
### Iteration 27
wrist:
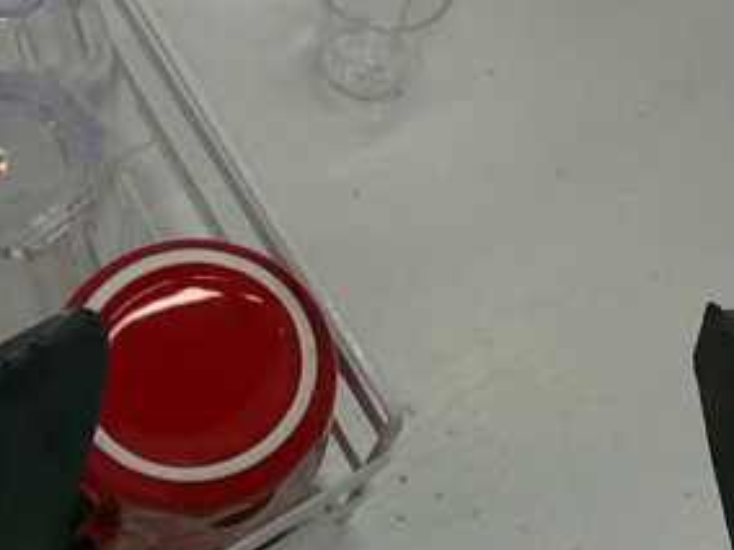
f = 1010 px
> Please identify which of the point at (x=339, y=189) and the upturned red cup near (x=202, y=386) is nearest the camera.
I'd say the upturned red cup near (x=202, y=386).
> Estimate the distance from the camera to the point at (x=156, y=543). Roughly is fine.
That's 31 cm.
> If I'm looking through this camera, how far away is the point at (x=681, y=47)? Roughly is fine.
The depth is 53 cm.
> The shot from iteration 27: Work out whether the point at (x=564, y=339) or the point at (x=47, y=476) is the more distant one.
My answer is the point at (x=564, y=339).
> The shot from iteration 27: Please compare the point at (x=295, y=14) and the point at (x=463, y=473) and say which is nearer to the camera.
The point at (x=463, y=473).

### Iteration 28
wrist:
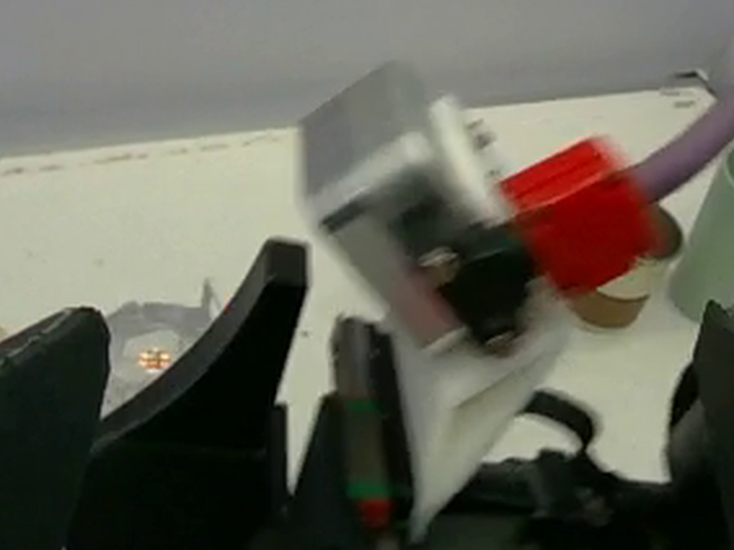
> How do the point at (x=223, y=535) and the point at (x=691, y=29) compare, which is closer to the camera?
That's the point at (x=223, y=535).
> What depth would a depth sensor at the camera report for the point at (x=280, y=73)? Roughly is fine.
Estimated at 82 cm.
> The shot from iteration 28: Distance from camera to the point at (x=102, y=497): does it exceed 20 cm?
yes
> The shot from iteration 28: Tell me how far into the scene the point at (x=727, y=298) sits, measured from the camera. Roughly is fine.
73 cm.
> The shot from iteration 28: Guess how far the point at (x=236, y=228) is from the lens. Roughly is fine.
The point at (x=236, y=228) sits about 73 cm away.
